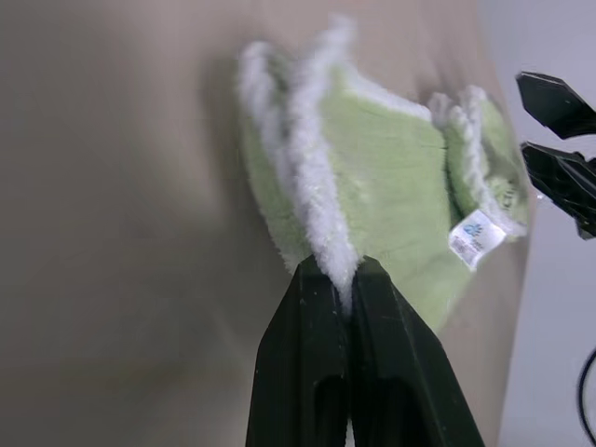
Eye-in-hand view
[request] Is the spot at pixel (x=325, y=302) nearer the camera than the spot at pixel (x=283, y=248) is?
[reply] yes
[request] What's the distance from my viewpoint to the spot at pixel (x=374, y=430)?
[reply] Around 62 millimetres.
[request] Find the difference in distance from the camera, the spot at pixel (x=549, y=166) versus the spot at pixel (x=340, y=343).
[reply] Estimated 153 millimetres.
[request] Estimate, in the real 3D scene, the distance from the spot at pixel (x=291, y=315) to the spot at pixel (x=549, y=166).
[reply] Approximately 216 millimetres.
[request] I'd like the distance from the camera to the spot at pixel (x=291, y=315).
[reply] 69 millimetres, roughly.
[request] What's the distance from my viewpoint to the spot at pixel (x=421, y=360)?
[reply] The spot at pixel (x=421, y=360) sits about 62 millimetres away.
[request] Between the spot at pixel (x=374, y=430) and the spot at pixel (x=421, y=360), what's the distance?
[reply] About 14 millimetres, straight-line.
